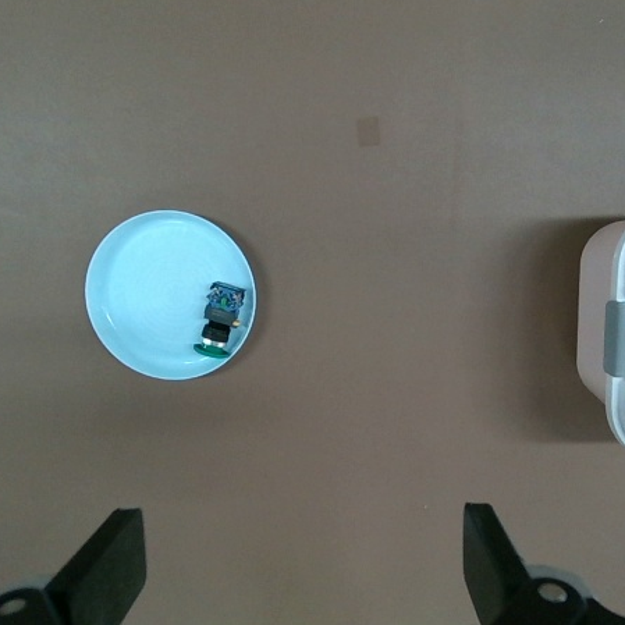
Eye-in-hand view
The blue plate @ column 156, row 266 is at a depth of 59 cm.
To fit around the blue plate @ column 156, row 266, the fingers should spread 18 cm.
